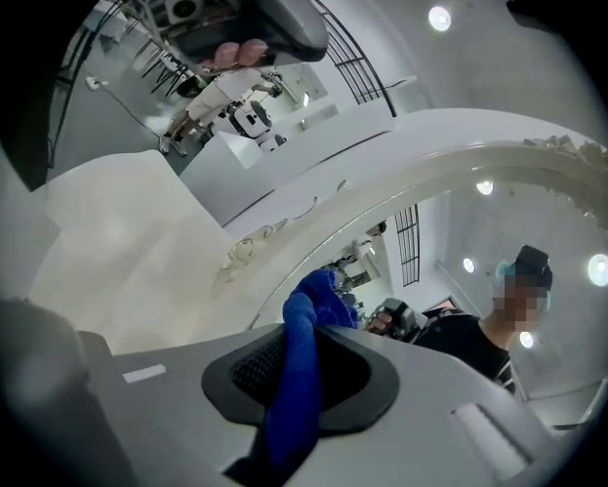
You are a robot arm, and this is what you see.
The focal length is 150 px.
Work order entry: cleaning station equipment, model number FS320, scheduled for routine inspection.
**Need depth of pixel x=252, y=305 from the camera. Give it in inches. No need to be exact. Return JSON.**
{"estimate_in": 7}

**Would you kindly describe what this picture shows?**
A fisheye view from a gripper holding a blue cloth in front of a mirror with an ornate pale frame, which reflects a person in a dark top and headgear in a bright room with ceiling lights.

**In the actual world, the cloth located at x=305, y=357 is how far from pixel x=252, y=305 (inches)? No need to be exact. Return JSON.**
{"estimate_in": 5}

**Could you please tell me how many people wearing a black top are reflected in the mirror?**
One person

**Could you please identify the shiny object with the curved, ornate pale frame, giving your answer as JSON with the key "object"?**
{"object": "mirror"}

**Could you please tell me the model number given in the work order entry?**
FS320

